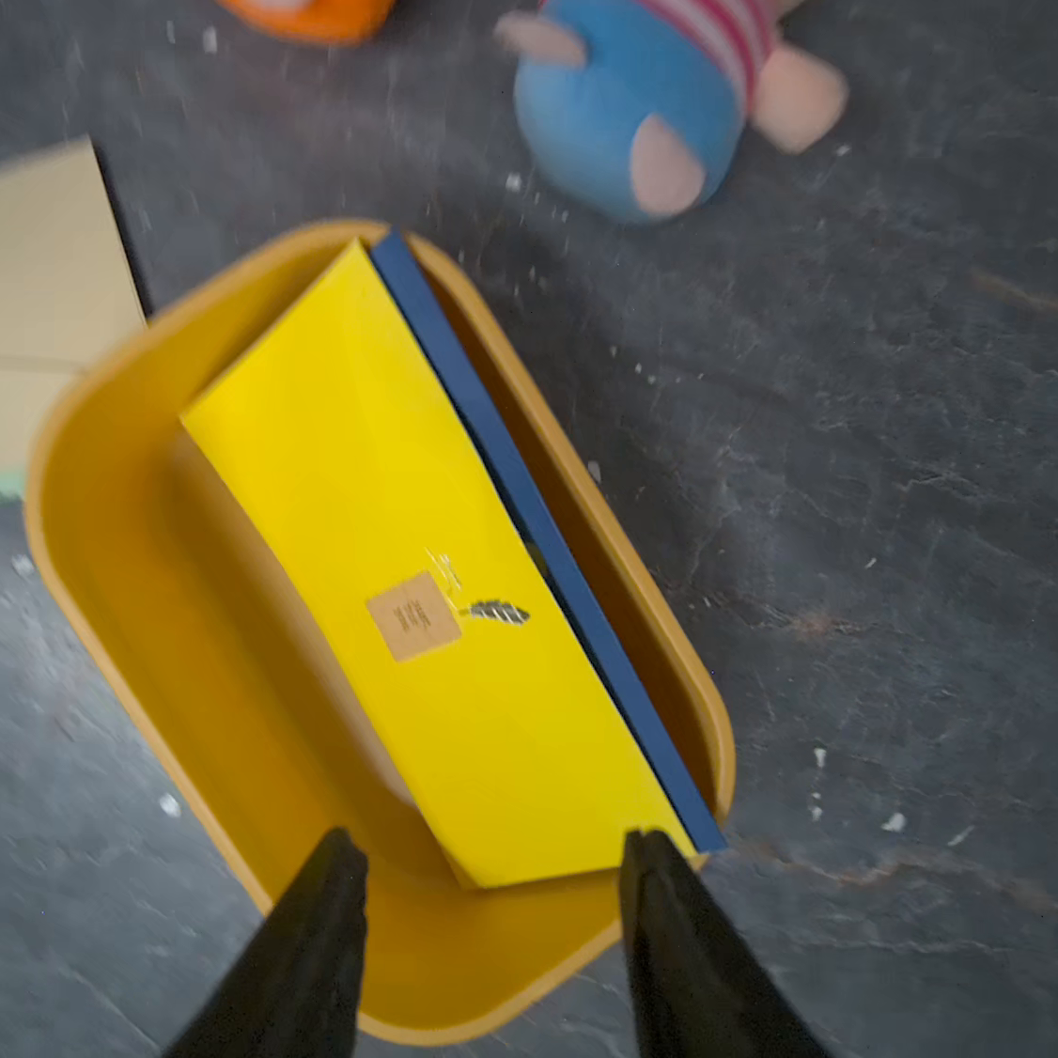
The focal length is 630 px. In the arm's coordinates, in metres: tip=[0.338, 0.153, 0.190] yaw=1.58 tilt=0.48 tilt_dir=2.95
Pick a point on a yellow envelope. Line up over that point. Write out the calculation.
Yellow envelope: at (415, 553)
Spot straight below the gripper: (470, 654)
Offset right in the image: about -0.020 m
Offset up in the image: about 0.033 m
Image right, in the arm's axes = (cos(yaw), sin(yaw)) = (cos(1.58), sin(1.58)) = (-0.009, 1.000)
Image up, in the arm's axes = (-sin(yaw), cos(yaw)) = (-1.000, -0.009)
Move = offset right * image right + offset up * image up = -0.020 * (-0.009, 1.000) + 0.033 * (-1.000, -0.009) = (-0.033, -0.020) m
New position = tip + move = (0.338, 0.153) + (-0.033, -0.020) = (0.305, 0.133) m
Length of the move = sqrt((-0.033)^2 + (-0.020)^2) = 0.039 m
Lined up before moving (within 0.02 m)? 0.039 >= 0.02, so no
